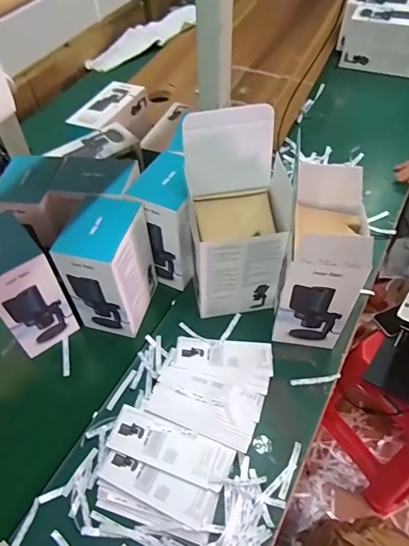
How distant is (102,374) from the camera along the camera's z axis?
45.80 inches

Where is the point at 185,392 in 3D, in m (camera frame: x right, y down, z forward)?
(-0.036, 0.213, 0.715)

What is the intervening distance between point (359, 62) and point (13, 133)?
117.7cm

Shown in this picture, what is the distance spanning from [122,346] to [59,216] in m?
0.480

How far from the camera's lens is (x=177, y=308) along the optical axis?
871mm

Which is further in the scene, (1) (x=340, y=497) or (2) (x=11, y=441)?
(1) (x=340, y=497)

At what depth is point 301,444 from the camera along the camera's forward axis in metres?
0.674

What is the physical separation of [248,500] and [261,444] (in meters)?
0.088

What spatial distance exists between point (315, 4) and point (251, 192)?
1645mm

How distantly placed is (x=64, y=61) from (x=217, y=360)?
146.4cm

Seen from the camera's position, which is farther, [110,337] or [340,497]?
[340,497]

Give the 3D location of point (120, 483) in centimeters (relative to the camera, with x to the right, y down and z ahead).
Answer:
(-13.5, 33.5, 62.8)

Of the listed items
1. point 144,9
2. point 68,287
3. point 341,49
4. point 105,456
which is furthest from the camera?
point 144,9

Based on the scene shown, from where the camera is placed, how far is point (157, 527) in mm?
596

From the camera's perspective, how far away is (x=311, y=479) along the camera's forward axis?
134.6 cm

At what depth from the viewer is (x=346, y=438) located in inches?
51.08

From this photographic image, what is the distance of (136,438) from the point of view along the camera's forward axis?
664 millimetres

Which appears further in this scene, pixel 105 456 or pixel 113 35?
pixel 113 35

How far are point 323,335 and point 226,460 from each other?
0.287 m

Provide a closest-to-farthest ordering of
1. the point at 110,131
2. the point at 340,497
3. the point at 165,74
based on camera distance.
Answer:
the point at 110,131, the point at 340,497, the point at 165,74

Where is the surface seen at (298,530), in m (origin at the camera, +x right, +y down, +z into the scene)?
(0.282, 0.783, 1.231)

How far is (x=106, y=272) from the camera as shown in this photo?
677 millimetres

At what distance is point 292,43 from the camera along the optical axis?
1.646 metres
